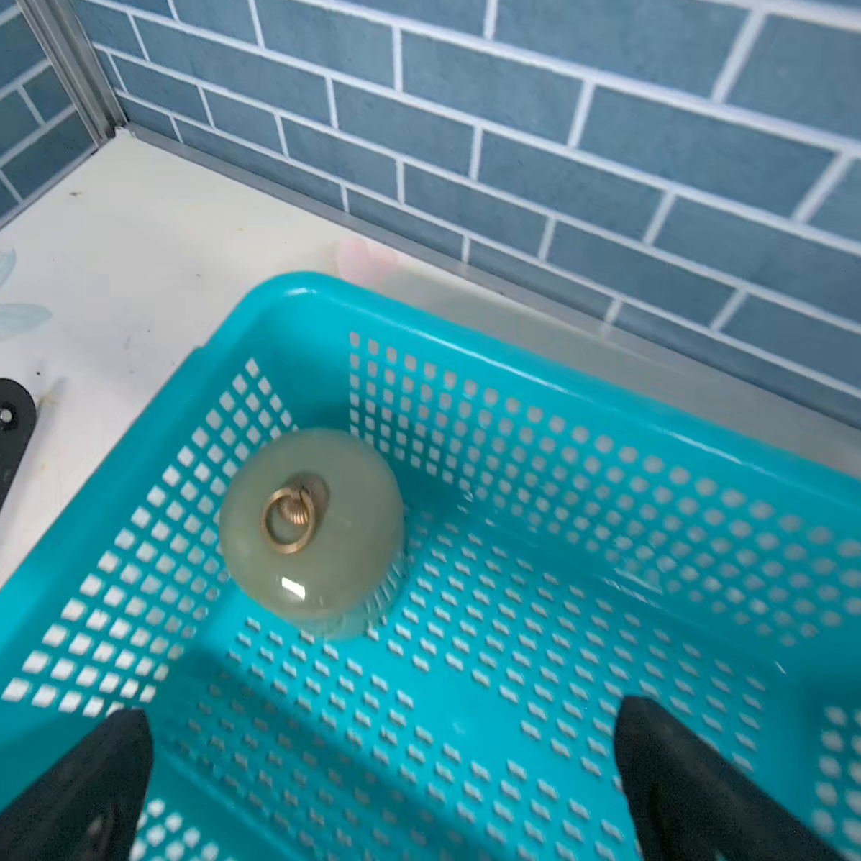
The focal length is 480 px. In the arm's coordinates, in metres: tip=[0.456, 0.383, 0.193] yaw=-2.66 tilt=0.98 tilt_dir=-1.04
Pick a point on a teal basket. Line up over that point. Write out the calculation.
Teal basket: pixel (633, 553)
Where the gripper would land: (400, 732)
Gap right in the image ~ 0.123 m
Gap up in the image ~ 0.077 m
Image right, in the arm's axes = (cos(yaw), sin(yaw)) = (cos(-2.66), sin(-2.66)) = (-0.886, -0.463)
Image up, in the arm's axes = (-sin(yaw), cos(yaw)) = (0.463, -0.886)
Move = gap right * image right + gap up * image up = 0.123 * (-0.886, -0.463) + 0.077 * (0.463, -0.886) = (-0.073, -0.125) m
New position = tip + move = (0.456, 0.383) + (-0.073, -0.125) = (0.383, 0.258) m
Length of the move = sqrt((-0.073)**2 + (-0.125)**2) = 0.145 m
Lined up already (within 0.02 m)? 0.145 >= 0.02, so no
